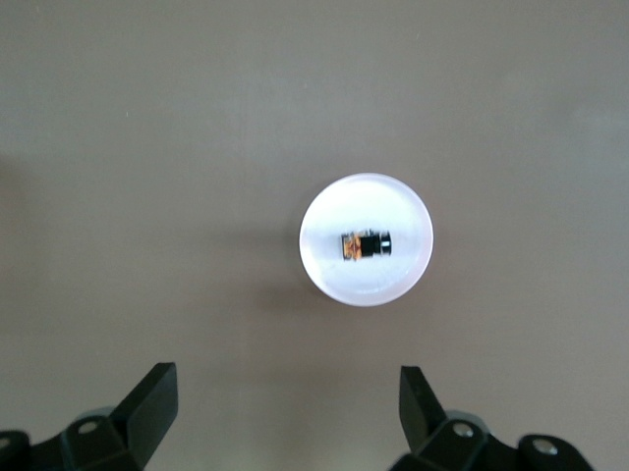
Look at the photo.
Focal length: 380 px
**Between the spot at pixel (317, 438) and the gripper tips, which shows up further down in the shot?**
The spot at pixel (317, 438) is further down in the shot.

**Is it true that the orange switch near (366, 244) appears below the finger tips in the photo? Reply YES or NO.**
NO.

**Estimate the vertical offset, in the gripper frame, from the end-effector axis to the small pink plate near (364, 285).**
The up/down move of the end effector in its own frame that lines it up with the small pink plate near (364, 285) is 55 mm down.

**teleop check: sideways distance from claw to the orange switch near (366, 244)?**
The sideways correction needed to align the end effector with the orange switch near (366, 244) is 80 mm to the right.

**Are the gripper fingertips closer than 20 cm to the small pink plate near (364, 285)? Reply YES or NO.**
NO.

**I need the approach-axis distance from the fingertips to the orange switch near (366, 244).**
Along the gripper's pointing direction, the orange switch near (366, 244) lies ahead of the fingertips by 353 mm.

